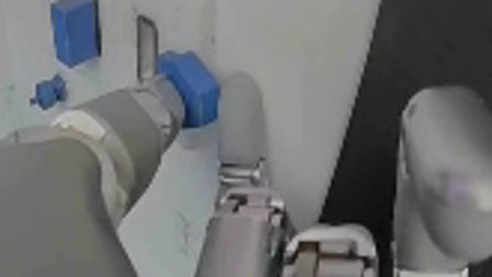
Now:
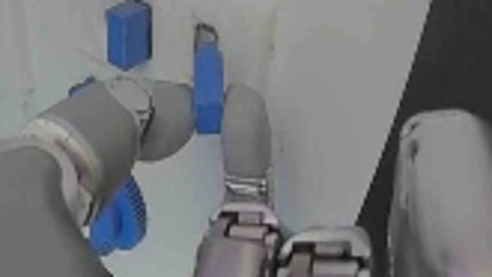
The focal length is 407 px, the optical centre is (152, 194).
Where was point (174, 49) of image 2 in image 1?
[120, 44]
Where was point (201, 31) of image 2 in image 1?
[141, 24]
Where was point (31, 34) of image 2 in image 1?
[8, 30]
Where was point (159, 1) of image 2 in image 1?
out of view
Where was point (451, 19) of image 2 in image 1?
out of view
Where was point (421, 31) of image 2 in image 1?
[373, 14]
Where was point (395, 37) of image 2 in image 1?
[342, 22]
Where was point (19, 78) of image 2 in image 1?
out of view
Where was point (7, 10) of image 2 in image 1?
out of view
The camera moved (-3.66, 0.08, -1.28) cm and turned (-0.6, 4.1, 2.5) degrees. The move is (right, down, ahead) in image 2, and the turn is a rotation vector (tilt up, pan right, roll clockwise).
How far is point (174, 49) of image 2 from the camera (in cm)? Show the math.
In image 1: (120, 44)
Lens distortion: too large to triangulate
Depth by eye ≈ 17.4 cm
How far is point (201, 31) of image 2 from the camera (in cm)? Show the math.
In image 1: (141, 24)
Lens distortion: too large to triangulate
Depth by eye ≈ 15.9 cm
